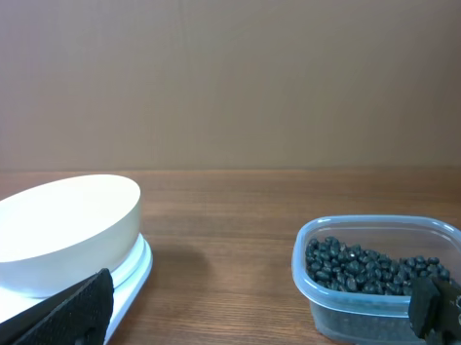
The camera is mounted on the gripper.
<question>If the robot was trying to centre the scale seen at (x=4, y=305), did its aim overshoot to the right? Format: JSON</question>
<answer>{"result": "yes"}</answer>
<question>Suppose the image is mirrored across its vertical midline. Is the bowl seen at (x=57, y=233) then right or left of centre? Format: JSON</question>
<answer>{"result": "right"}</answer>
